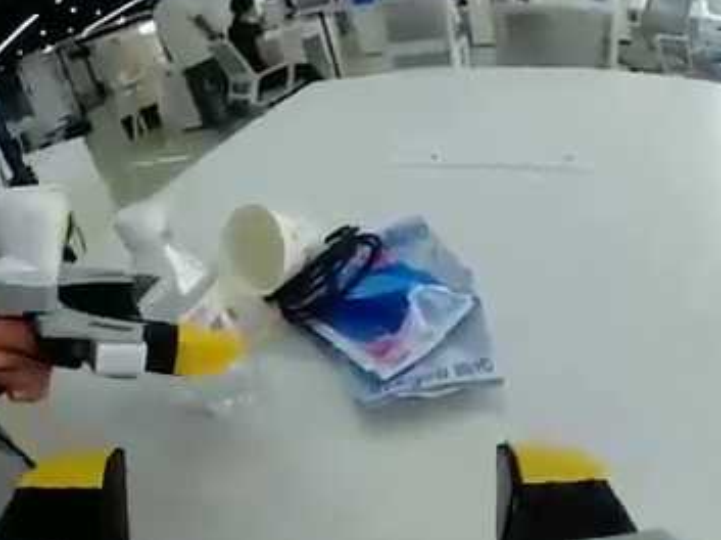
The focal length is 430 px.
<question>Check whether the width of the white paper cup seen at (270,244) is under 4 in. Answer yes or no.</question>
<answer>Yes</answer>
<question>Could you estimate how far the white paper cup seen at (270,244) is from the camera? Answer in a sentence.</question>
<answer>The estimated depth of the white paper cup seen at (270,244) from the camera is 351 mm.</answer>
